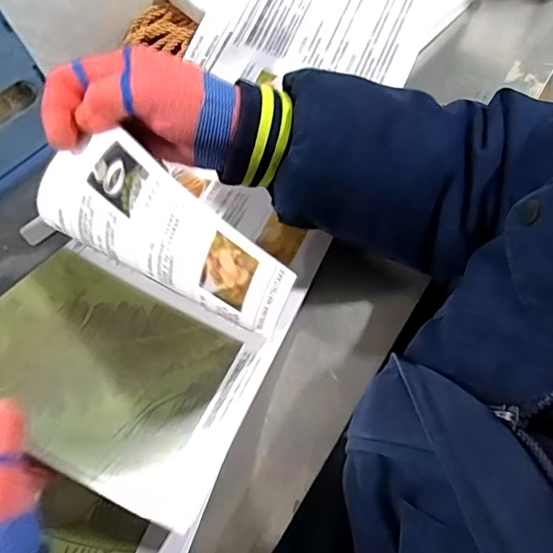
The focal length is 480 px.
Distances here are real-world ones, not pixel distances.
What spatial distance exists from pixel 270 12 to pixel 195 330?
289 mm

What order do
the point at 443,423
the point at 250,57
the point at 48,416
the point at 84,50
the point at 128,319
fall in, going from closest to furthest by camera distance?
the point at 443,423, the point at 48,416, the point at 128,319, the point at 250,57, the point at 84,50

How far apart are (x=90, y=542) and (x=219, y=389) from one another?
10.6 cm

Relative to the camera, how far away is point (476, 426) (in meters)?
0.182

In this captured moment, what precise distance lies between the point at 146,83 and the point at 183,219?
81 millimetres

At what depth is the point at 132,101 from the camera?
0.269 m

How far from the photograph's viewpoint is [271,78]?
41.3 cm

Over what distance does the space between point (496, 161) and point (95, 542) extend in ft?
1.122

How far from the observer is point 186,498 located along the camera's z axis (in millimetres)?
312

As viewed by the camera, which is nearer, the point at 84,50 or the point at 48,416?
the point at 48,416

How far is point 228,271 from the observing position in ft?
0.830

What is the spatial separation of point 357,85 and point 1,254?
307mm

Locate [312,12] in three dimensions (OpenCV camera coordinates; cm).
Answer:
(3.3, -24.1, 40.7)

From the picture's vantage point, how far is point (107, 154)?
27.9 cm

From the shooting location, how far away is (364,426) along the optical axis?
26.5cm

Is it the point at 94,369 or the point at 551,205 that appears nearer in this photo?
the point at 551,205

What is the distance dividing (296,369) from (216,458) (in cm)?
7.8

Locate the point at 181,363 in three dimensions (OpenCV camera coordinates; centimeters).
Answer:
(-5.9, 5.5, 34.5)

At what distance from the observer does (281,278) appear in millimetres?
237

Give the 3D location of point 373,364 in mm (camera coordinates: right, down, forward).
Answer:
(76, 64, 362)

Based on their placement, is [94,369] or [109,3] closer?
[94,369]

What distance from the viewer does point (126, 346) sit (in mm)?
339

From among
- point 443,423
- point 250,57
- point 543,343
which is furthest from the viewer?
point 250,57
